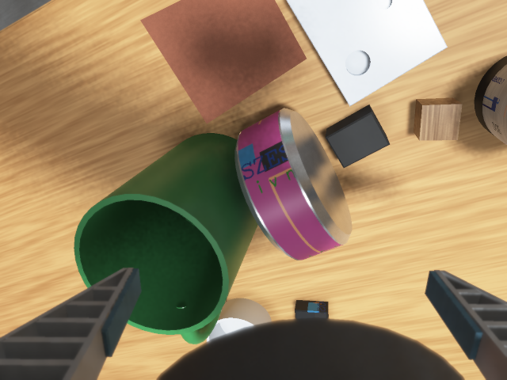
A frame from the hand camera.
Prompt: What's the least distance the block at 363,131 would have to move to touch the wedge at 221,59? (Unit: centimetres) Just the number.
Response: 4.4

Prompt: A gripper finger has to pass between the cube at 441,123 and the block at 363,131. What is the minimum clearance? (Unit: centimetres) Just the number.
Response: 1.6

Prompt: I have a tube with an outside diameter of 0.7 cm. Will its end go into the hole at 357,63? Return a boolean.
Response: true

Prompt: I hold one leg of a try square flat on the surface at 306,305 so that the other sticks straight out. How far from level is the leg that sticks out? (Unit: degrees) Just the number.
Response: 0

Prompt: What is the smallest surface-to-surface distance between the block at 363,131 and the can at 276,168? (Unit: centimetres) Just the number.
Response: 0.7

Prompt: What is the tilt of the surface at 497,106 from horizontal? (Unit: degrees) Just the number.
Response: 90

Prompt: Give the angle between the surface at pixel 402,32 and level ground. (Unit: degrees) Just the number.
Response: 0

